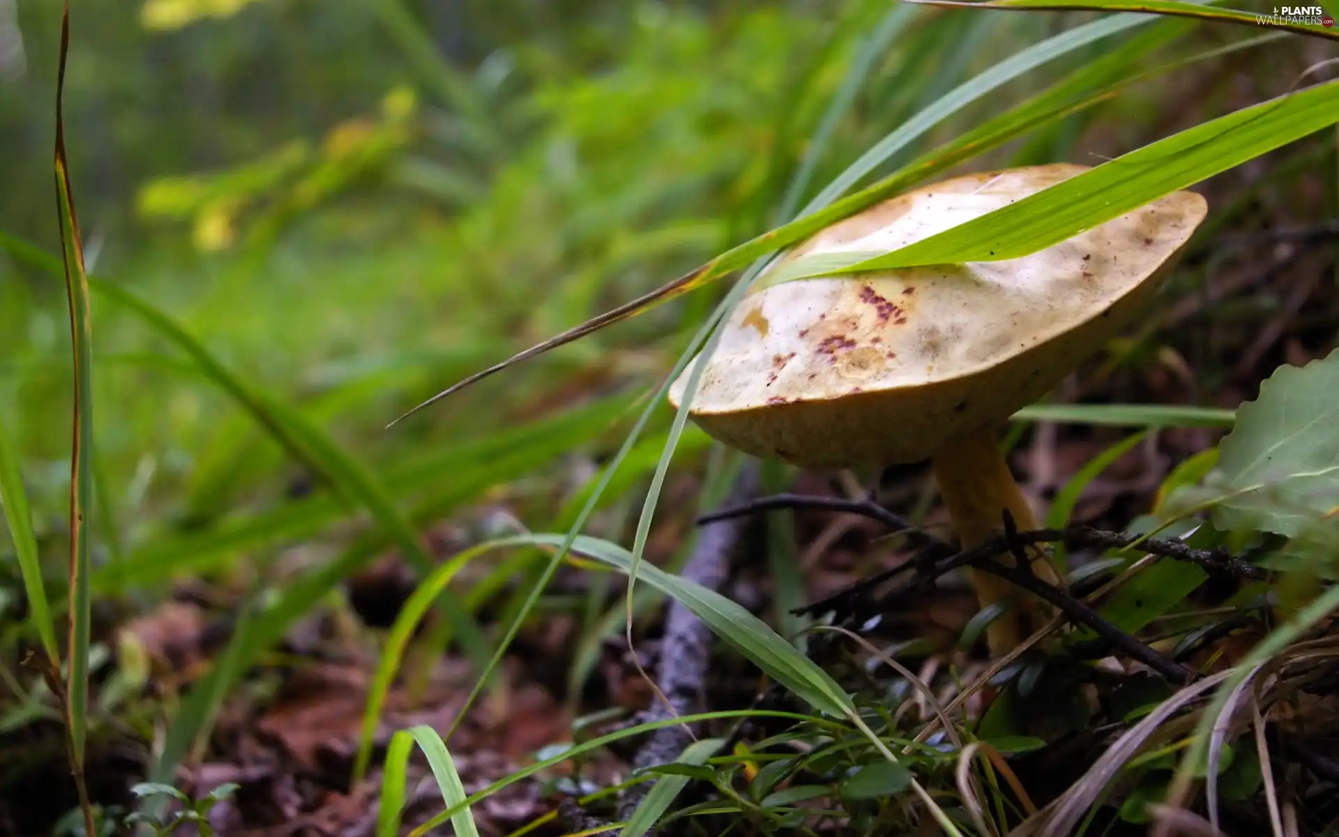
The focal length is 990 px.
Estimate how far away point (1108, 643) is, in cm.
15.0
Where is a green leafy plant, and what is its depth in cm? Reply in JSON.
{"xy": [181, 816], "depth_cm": 16.1}
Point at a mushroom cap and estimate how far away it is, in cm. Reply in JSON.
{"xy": [927, 328], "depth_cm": 14.3}
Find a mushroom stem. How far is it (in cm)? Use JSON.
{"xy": [983, 519], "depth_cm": 17.6}
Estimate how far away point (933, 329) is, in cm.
14.3
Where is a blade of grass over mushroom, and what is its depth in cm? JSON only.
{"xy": [828, 197], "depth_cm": 17.7}
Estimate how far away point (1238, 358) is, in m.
0.255
